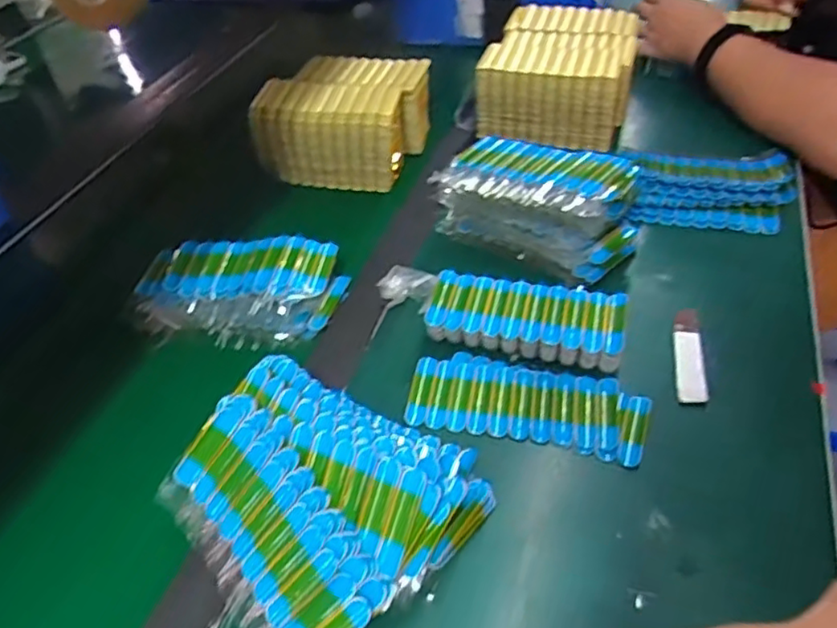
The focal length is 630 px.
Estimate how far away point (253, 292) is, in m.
0.55
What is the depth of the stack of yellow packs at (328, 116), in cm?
74.9
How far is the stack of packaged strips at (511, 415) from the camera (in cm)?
48.0
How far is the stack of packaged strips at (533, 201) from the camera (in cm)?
58.8
